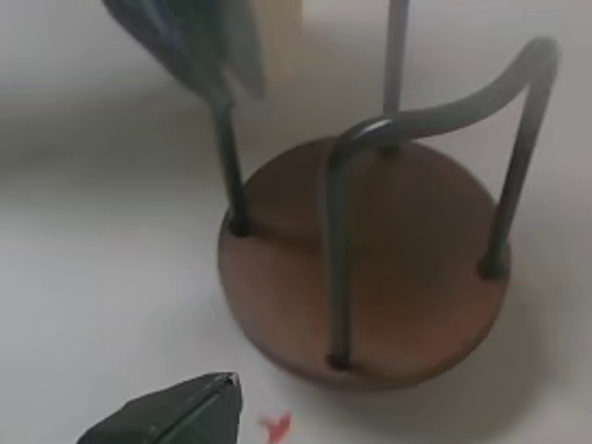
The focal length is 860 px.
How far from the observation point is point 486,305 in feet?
0.997

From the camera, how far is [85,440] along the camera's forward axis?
7.8 cm

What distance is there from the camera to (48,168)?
37.8 cm

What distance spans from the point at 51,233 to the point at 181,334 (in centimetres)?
7.3

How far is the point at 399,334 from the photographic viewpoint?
0.296 m

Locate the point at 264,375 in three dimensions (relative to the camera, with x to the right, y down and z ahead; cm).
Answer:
(-1.1, 5.7, 31.7)

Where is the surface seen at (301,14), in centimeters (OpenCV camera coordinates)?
(0.3, -8.9, 38.6)

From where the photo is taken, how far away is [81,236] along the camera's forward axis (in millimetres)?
358

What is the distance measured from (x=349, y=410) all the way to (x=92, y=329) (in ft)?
0.337

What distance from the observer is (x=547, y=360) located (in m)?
0.320

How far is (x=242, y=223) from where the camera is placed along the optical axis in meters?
0.319

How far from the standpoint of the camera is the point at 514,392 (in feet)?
1.025

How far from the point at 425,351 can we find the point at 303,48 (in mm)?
171

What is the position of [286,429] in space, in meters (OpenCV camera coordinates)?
(-0.003, 0.075, 0.305)

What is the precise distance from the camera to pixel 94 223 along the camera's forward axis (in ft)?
1.186
